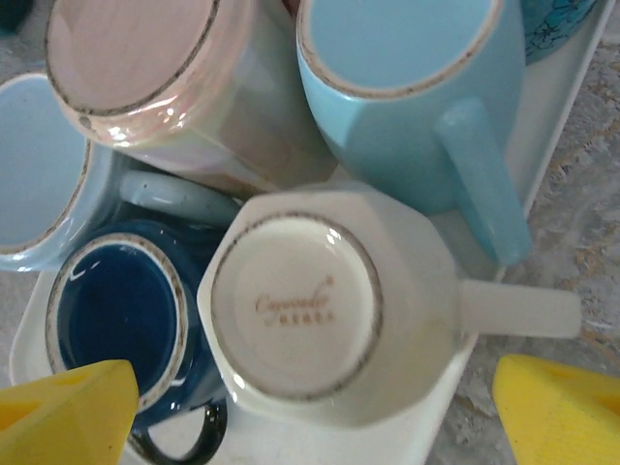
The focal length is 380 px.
Question: A card covers exactly one half of the image, right or left. Which half must it be if the pink mug located at [145, 67] is hidden?
Answer: Left

Question: Rotating the picture 90 degrees counterclockwise, which would sit farther left, the pink mug located at [145, 67] or the white faceted mug located at [296, 305]?
Answer: The pink mug

Question: If the white faceted mug located at [296, 305] and the pink mug located at [145, 67] were packed in a box in reverse order from how the photo shows them, which side would the pink mug located at [145, 67] be on, right or left?
Answer: Right

